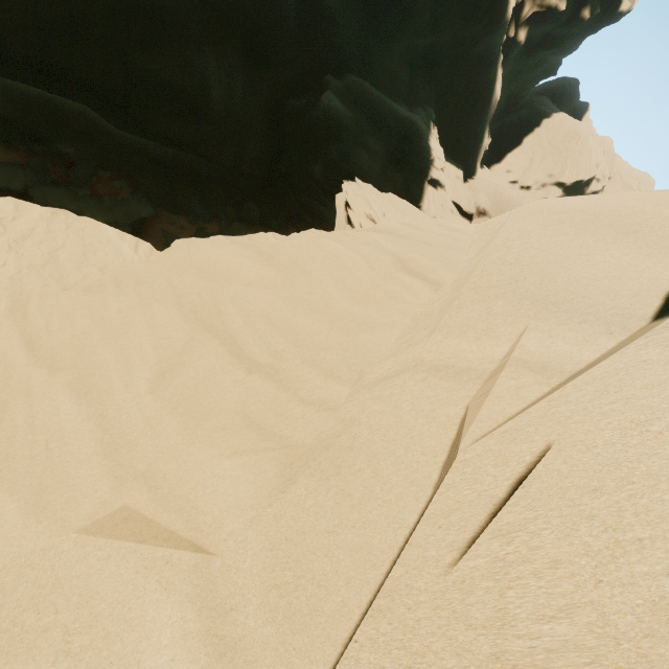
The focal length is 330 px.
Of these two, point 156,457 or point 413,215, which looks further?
point 413,215

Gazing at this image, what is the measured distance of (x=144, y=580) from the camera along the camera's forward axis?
79.8 inches

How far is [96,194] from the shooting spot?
2061cm

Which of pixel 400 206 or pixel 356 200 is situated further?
pixel 400 206

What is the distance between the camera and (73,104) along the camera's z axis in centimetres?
1959

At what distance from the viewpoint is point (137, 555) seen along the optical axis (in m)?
2.16

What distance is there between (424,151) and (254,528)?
34755 millimetres

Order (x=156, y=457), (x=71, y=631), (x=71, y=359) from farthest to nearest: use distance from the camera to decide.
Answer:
(x=71, y=359)
(x=156, y=457)
(x=71, y=631)

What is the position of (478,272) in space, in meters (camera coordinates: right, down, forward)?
(1.29, -0.56, 2.99)

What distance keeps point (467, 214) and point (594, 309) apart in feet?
135

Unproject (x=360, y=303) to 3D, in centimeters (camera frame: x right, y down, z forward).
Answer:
(43, -52, 564)

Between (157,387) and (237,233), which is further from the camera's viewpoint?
(237,233)

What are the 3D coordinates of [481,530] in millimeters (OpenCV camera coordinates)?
(594, 793, 1354)

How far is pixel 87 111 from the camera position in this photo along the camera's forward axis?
19938mm

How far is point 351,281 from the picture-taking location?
6.05 metres

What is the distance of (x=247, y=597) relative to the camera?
6.33 ft

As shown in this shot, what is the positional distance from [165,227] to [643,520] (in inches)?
1039

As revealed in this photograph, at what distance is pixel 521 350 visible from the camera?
2.16 meters

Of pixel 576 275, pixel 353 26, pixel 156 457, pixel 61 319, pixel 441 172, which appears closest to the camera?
pixel 576 275

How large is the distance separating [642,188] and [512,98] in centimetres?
3925

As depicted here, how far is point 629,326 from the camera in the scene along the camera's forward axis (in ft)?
6.77

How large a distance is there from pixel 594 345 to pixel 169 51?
24360mm

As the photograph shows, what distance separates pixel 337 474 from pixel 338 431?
411 mm
